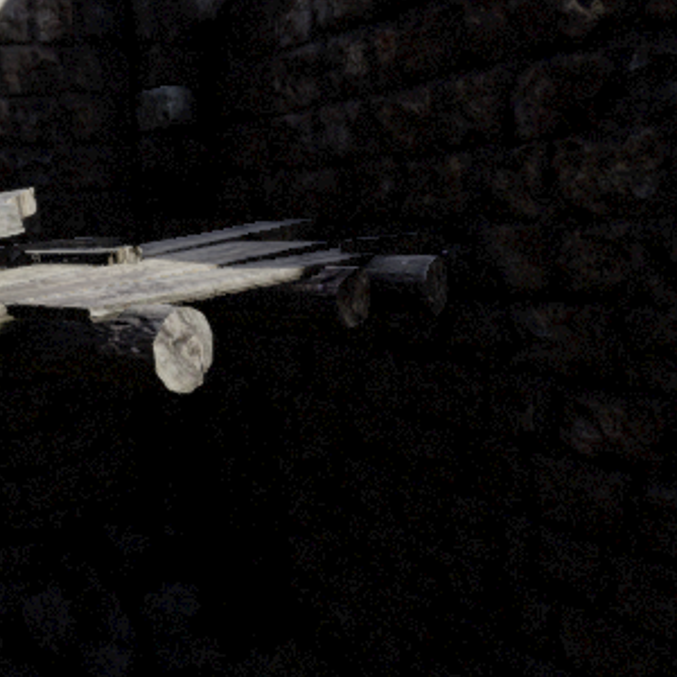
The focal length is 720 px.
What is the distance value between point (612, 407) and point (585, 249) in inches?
36.0

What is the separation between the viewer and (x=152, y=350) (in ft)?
7.46

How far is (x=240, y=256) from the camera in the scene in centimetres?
391

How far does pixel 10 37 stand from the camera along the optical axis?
6433 mm

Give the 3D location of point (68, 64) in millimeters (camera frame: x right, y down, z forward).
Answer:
(-2739, -2756, 6872)

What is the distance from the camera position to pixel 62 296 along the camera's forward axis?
269 centimetres

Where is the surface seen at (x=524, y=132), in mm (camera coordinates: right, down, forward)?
(1033, -1231, 4675)

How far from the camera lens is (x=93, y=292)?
9.17 ft

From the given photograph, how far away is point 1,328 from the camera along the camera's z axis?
2548mm

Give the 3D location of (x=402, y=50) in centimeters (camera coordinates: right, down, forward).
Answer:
(37, -198, 521)

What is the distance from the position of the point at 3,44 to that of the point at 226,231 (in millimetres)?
3485

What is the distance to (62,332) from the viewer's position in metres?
2.50

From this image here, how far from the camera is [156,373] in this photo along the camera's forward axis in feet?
7.49

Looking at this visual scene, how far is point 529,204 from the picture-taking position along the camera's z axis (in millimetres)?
4716
